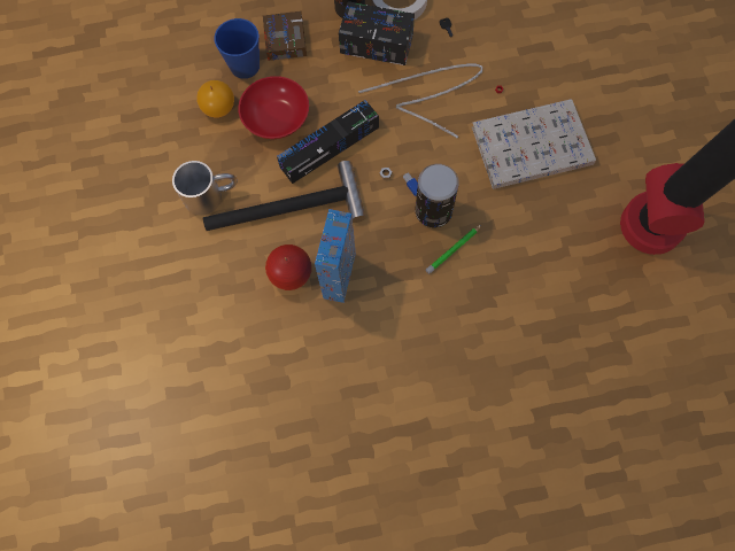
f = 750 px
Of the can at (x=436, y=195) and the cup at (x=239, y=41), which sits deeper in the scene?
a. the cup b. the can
a.

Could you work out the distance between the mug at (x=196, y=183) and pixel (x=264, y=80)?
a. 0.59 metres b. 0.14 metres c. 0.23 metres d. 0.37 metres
c.

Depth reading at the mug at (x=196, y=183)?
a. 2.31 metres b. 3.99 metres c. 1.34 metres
c.

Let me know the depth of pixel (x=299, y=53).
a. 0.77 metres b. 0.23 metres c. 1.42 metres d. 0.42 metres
c.

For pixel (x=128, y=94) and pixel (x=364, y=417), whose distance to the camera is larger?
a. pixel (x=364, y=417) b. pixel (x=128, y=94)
b.

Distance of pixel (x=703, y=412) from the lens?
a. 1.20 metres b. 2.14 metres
a.

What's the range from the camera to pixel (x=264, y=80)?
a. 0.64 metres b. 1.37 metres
b.

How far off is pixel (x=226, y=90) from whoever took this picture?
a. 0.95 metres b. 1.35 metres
b.

